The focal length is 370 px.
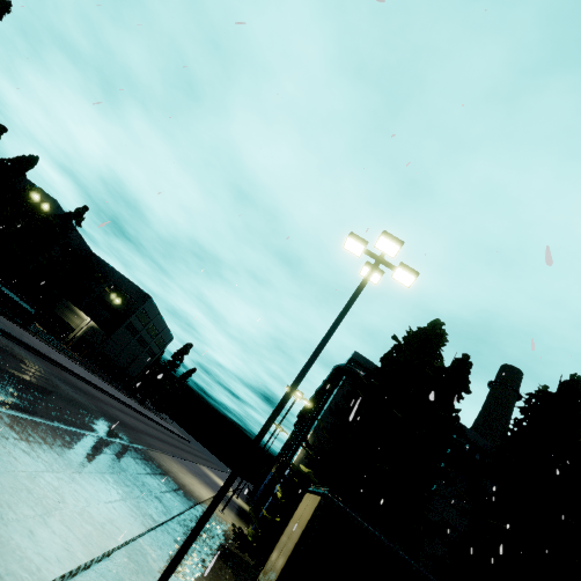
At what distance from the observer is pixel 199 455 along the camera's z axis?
77291 millimetres

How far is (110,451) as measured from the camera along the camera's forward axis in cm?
1676

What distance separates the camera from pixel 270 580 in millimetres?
7162

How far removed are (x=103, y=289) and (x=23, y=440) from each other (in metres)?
66.7

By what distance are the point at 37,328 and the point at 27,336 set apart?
15.0 meters

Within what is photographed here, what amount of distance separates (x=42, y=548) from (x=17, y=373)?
1475cm

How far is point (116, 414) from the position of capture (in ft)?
108

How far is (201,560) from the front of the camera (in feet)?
44.5

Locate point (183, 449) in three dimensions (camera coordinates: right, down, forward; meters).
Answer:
(-15.79, 23.26, 57.27)

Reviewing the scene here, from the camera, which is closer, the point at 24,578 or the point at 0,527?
the point at 24,578

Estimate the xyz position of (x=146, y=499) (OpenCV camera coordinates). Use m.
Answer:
(-5.26, 7.57, 14.31)

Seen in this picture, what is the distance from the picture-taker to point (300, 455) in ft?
99.3

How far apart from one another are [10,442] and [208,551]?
9600 mm

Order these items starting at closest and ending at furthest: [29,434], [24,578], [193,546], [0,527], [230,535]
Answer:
[24,578]
[0,527]
[29,434]
[193,546]
[230,535]

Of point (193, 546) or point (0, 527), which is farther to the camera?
point (193, 546)

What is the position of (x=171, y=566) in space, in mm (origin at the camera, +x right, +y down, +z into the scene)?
(-2369, 5488, 7957)

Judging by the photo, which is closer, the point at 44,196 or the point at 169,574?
the point at 169,574

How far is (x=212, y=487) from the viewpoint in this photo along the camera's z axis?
36.3m

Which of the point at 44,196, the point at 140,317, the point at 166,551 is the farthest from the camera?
the point at 140,317

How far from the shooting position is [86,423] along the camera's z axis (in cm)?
2006

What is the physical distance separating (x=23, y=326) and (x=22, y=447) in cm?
3228

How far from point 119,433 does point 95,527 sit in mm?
18596

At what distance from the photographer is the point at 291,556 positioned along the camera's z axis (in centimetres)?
683
